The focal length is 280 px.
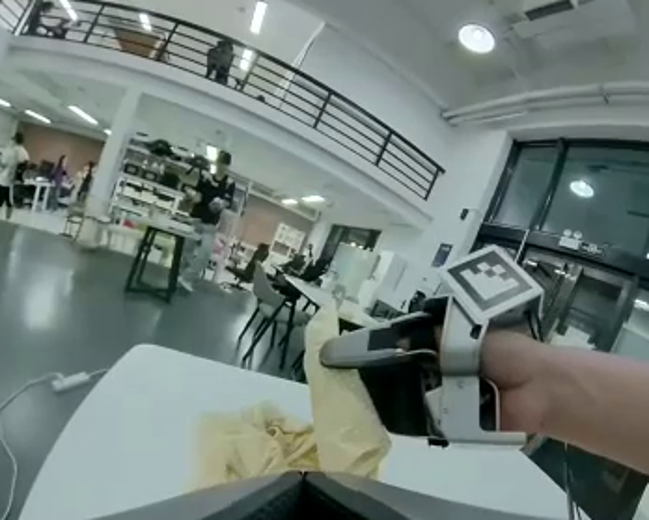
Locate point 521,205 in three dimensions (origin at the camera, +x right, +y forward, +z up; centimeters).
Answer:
(332.9, 447.4, 105.8)

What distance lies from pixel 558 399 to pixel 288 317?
2.21 m

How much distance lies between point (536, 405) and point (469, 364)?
2.38 inches

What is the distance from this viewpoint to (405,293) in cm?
544.1

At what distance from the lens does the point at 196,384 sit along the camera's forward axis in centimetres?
43.4

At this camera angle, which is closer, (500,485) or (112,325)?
(500,485)

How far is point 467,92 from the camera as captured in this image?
208.09 inches

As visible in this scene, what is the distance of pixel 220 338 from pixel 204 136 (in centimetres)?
452.0

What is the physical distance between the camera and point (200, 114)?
4172 mm

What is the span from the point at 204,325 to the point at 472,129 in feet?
20.15

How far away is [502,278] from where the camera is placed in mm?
211

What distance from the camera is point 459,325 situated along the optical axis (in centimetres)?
19.6

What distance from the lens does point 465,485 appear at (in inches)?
16.34

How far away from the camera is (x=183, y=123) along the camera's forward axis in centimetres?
479.1

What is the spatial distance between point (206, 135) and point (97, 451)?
6007 millimetres

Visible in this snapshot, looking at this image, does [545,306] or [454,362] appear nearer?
[454,362]

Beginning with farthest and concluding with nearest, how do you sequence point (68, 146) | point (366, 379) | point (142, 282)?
point (68, 146) → point (142, 282) → point (366, 379)

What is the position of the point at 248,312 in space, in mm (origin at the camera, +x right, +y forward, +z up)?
(-1022, 3691, -685)

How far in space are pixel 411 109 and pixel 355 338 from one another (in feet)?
20.80

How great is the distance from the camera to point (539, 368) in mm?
169

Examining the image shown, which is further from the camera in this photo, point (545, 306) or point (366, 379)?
point (545, 306)

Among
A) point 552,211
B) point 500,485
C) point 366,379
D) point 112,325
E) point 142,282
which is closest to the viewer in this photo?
point 366,379

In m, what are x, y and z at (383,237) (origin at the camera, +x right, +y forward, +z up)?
(1.397, 6.857, 0.554)
